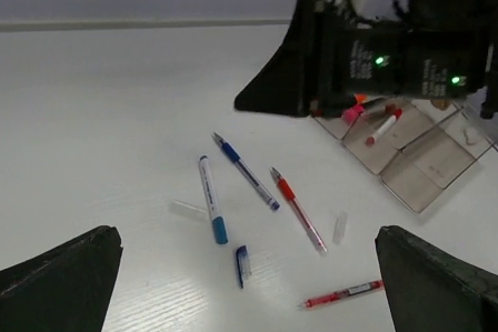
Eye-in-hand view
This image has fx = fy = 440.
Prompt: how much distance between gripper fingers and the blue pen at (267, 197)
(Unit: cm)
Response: 38.8 cm

